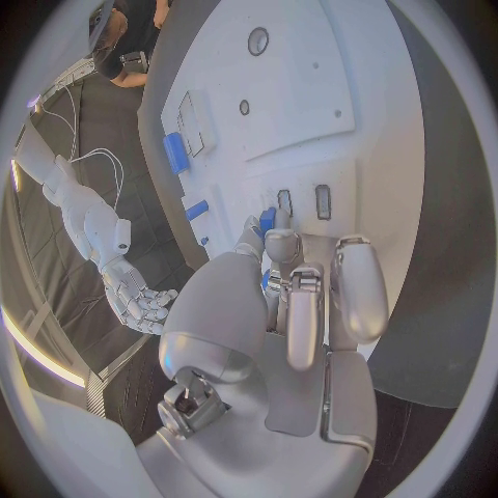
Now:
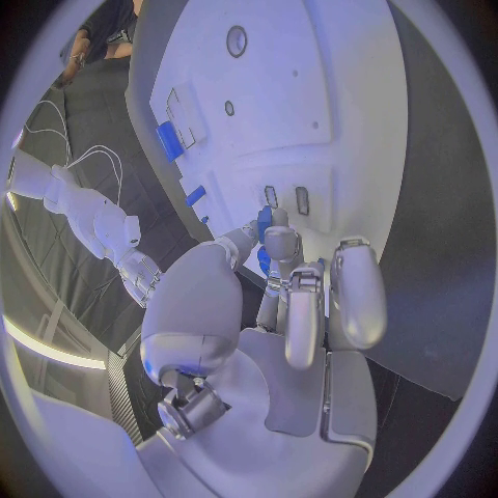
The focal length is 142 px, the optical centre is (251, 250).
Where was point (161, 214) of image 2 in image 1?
[159, 239]
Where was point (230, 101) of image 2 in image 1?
[246, 100]
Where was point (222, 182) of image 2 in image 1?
[228, 195]
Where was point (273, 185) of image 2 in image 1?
[288, 188]
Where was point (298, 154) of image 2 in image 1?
[317, 150]
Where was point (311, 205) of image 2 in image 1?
[333, 207]
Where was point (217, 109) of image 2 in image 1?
[231, 111]
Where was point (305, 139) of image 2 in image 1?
[327, 129]
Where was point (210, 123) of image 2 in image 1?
[221, 128]
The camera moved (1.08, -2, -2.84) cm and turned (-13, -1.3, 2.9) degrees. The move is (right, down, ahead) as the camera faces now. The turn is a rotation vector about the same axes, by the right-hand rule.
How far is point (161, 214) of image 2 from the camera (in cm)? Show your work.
In image 1: (159, 239)
Lens distortion: too large to triangulate
Depth by eye ≈ 100.1 cm
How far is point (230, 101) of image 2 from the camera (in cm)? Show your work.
In image 1: (246, 100)
Lens distortion: too large to triangulate
Depth by eye ≈ 10.3 cm
